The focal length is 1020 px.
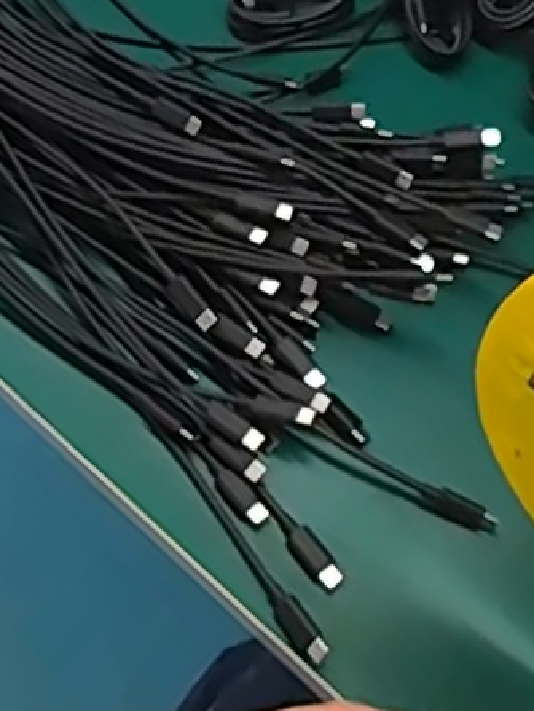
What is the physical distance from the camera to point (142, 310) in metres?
0.483

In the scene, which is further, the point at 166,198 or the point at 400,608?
the point at 166,198

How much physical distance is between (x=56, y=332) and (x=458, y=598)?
0.220m

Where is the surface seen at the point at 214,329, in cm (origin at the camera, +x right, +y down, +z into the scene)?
(-2.4, -1.3, 46.9)

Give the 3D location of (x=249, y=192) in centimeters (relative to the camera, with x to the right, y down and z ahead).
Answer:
(-0.8, -7.9, 48.4)

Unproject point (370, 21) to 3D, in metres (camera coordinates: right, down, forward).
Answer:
(0.062, -0.199, 0.585)

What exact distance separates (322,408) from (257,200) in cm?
10.6

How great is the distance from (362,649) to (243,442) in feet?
0.315

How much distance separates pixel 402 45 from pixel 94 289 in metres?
0.244

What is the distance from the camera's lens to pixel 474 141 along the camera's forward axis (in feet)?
1.622

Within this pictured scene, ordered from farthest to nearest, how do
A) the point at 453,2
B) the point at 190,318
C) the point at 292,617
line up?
the point at 453,2 → the point at 190,318 → the point at 292,617

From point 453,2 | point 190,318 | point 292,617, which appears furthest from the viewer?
point 453,2

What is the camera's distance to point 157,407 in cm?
45.3

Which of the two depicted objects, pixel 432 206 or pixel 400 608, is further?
pixel 432 206

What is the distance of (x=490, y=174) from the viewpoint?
20.10 inches

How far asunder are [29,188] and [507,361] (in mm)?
278

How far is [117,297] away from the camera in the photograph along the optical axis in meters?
0.483

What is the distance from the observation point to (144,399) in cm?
45.3

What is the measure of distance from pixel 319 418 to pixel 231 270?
0.268 ft

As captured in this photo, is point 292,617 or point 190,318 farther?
point 190,318

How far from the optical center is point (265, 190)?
1.589 ft

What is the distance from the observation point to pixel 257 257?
1.570 feet

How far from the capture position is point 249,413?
44.9cm
